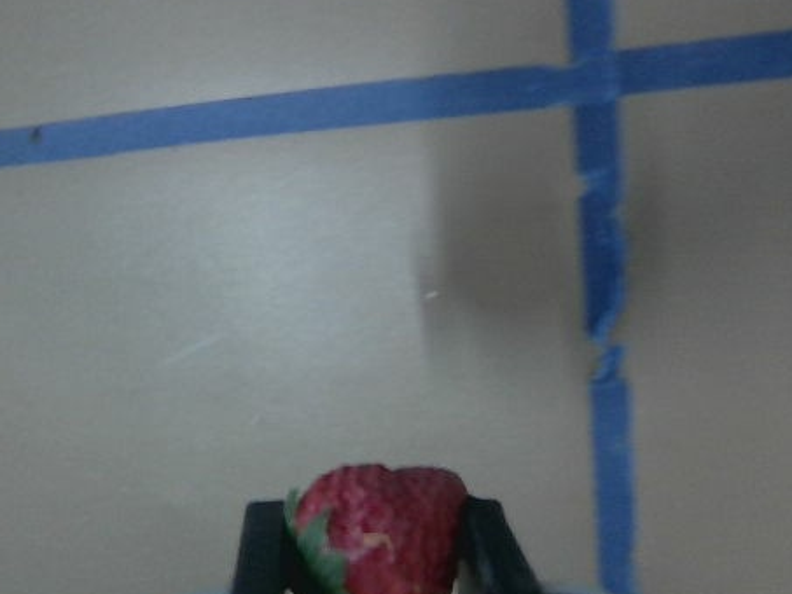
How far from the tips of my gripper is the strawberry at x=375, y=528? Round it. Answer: It measures 2 centimeters.
